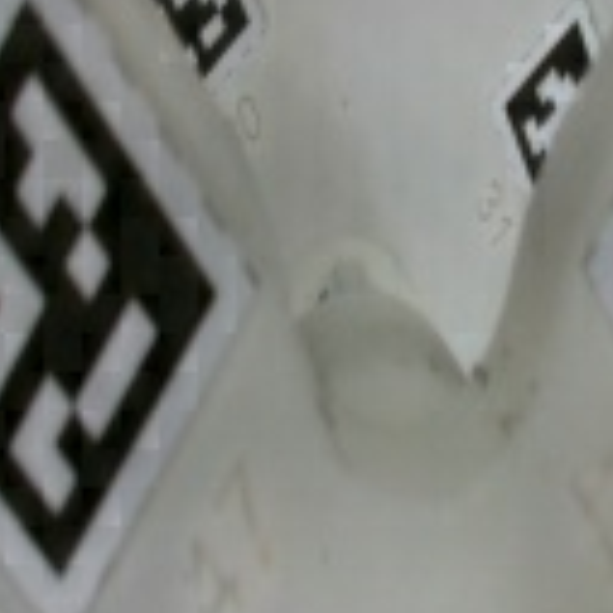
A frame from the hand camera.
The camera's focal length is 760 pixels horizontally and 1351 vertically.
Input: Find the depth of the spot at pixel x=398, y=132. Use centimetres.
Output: 17.3 cm
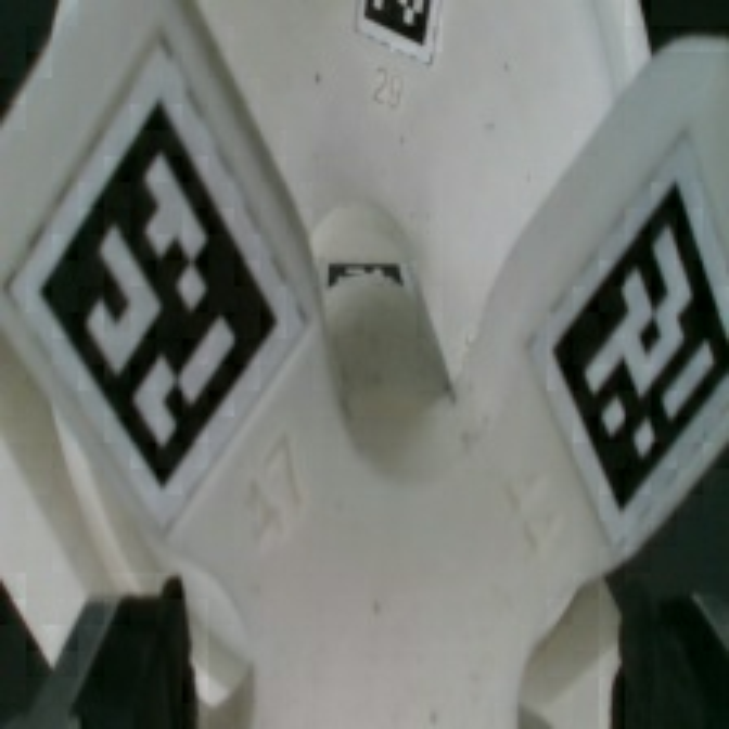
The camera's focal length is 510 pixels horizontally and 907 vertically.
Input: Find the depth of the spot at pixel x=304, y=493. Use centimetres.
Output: 6.9 cm
